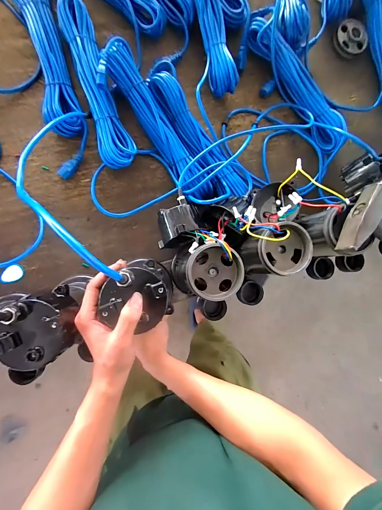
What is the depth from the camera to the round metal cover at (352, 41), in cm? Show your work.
Opposite edges: (350, 18), (350, 58)
Physical span parallel to the image plane: about 10.4 cm
Span in pixels = 58 - 18 = 40 px
Focal length: about 240 px
Distance = focal length * physical span / span in pixels = 240 * 10.4 / 40 = 62.4 cm
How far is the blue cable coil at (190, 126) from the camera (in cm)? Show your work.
Opposite edges: (154, 66), (240, 196)
Physical span parallel to the image plane: about 34.1 cm
Span in pixels = sqrt((240 - 154)^2 + (196 - 66)^2) = 156 px
Distance = focal length * physical span / span in pixels = 240 * 34.1 / 156 = 52.5 cm
